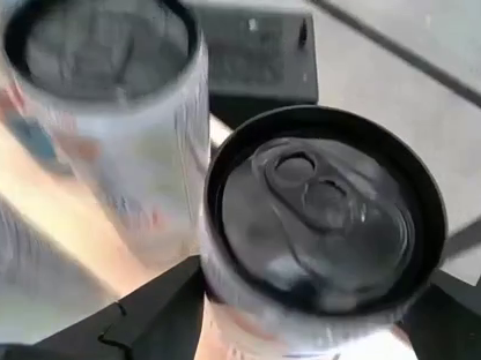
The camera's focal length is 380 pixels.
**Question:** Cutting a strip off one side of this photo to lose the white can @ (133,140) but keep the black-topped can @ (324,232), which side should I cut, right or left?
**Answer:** left

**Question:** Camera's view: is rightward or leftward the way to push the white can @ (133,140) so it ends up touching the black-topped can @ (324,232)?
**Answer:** rightward

